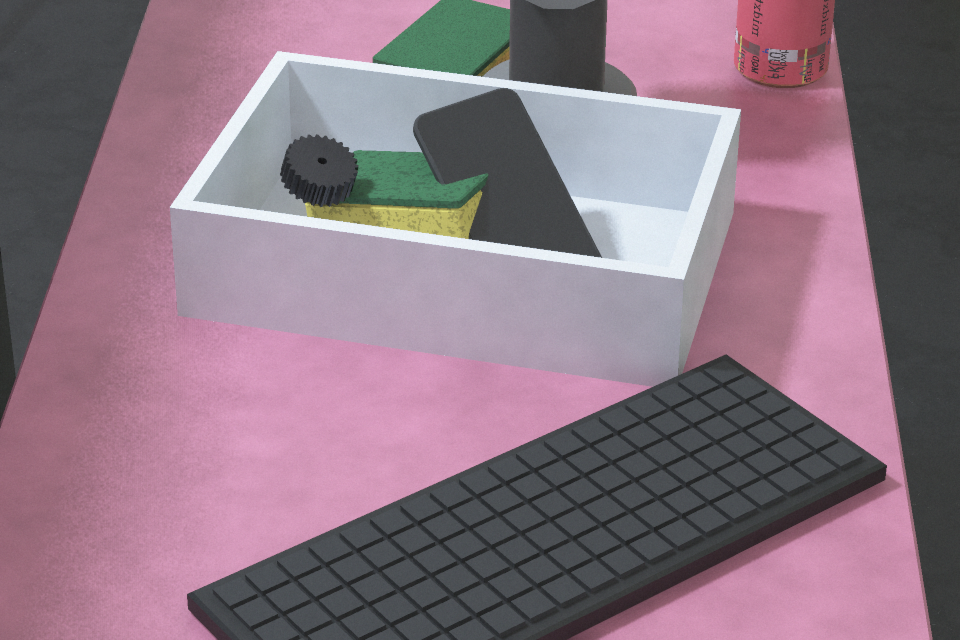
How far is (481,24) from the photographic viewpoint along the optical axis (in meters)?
1.70

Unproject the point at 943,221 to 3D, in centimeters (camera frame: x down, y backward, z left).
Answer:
(-11.4, -284.3, -53.8)

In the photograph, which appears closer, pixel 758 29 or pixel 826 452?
pixel 826 452

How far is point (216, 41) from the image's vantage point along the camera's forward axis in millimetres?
1745

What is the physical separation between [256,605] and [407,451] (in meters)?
0.17

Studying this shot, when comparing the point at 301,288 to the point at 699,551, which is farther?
the point at 301,288

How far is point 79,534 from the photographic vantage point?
128.1 centimetres

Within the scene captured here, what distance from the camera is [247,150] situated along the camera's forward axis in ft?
4.94

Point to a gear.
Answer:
(319, 170)

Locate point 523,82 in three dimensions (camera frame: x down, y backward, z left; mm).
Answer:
(-149, -1539, -27)

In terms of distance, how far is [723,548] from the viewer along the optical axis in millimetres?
1258

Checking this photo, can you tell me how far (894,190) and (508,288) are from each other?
5.237 feet

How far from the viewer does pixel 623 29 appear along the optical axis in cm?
176.5

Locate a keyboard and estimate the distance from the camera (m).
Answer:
[559,523], 1.264 m

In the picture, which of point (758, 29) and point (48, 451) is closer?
point (48, 451)

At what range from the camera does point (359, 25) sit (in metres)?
1.77

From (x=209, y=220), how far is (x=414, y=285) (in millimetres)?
124

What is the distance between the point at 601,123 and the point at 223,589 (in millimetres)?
452

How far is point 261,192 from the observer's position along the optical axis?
1.55 m
